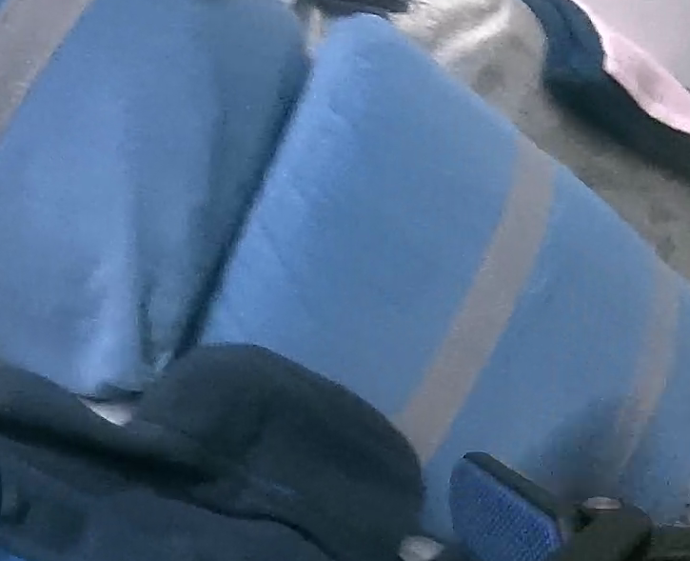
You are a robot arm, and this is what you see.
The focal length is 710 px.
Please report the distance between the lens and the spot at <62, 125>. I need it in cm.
35.2 centimetres
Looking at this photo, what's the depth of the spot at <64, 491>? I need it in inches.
10.1 inches
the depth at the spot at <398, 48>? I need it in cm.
48.8 centimetres
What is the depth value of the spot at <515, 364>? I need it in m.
0.528 metres
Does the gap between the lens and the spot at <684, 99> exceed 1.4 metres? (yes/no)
No
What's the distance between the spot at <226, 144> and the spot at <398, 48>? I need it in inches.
6.1 inches
